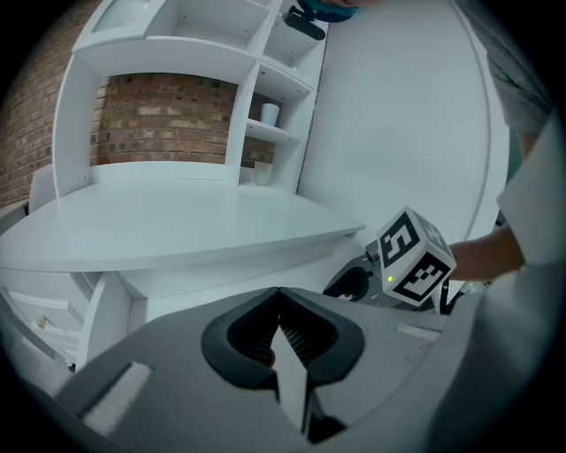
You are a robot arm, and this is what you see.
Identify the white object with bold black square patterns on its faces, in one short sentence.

It is a cube covered with fiducial markers.

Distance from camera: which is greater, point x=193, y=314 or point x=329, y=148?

point x=329, y=148

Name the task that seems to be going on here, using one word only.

Tidying

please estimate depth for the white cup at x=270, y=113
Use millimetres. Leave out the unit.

491

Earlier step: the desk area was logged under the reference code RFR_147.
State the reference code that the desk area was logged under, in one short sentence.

The desk area was logged under the reference code RFR_147.

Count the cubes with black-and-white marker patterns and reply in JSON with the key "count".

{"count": 1}

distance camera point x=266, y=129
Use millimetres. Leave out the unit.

459

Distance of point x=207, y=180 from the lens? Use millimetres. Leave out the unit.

587

